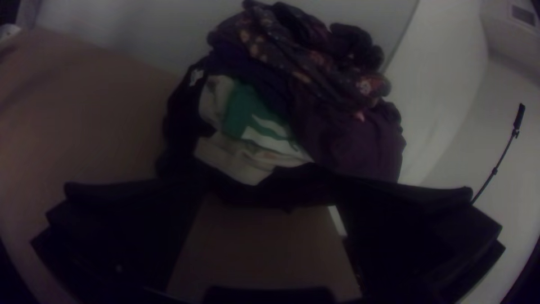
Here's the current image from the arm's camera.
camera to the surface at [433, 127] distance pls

That's 33.9in.

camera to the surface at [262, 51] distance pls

That's 7.6in.

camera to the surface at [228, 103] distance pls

That's 8.0in.

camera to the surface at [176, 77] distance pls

That's 19.5in.

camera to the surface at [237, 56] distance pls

That's 8.0in.

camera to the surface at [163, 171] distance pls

That's 8.5in.

